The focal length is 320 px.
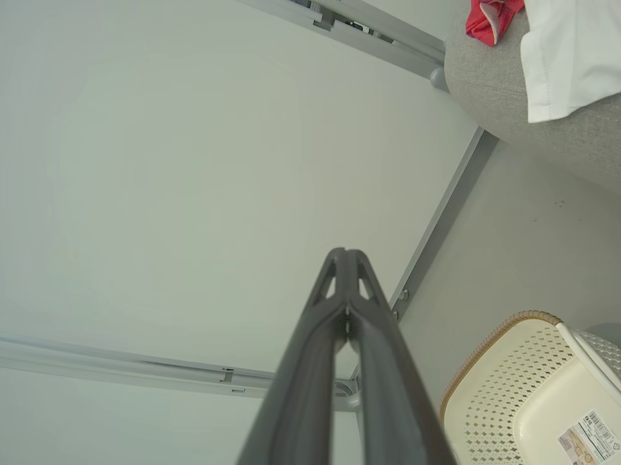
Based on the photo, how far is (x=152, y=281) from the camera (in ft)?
2.922

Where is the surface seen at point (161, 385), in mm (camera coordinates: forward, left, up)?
(874, 397, -412)

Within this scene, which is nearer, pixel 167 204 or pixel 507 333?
pixel 507 333

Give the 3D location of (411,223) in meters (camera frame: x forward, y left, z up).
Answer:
(0.812, -0.265, 0.022)

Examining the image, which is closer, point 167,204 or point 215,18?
point 215,18

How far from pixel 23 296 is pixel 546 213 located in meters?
1.292

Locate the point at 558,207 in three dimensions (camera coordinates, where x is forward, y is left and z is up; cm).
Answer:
(54.3, -45.6, 4.6)

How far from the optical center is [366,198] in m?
0.777

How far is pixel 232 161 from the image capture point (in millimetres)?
735

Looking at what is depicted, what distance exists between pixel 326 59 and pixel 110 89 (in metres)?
0.441

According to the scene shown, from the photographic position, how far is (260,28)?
60.9cm

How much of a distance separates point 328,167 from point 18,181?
2.311 ft

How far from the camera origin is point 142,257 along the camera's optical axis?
0.853m

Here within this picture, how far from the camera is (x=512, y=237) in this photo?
634 millimetres

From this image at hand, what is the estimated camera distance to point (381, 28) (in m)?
0.606

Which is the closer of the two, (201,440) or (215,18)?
(215,18)

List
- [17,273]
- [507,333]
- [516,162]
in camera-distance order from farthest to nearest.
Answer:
[17,273]
[516,162]
[507,333]

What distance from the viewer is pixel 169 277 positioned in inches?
34.87

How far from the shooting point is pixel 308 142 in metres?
0.713

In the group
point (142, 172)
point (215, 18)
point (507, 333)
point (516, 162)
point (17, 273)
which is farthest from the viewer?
point (17, 273)

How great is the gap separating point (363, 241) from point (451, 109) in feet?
1.238

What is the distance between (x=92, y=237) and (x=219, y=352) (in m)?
0.492

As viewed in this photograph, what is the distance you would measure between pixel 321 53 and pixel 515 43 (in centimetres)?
44.2
